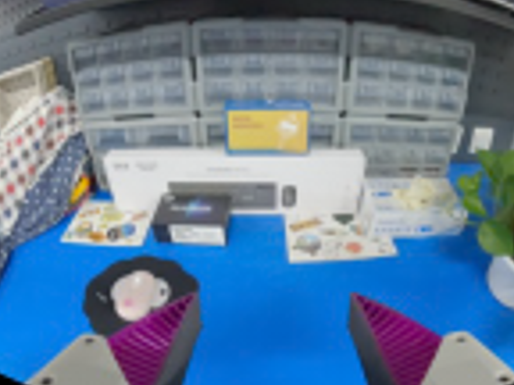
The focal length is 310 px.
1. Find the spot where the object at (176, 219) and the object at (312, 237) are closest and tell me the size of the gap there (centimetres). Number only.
11.0
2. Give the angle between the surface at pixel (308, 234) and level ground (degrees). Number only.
0
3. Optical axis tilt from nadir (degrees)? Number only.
55
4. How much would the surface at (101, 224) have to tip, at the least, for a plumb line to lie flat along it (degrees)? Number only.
89
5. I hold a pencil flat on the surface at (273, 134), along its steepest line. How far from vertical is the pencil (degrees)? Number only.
1
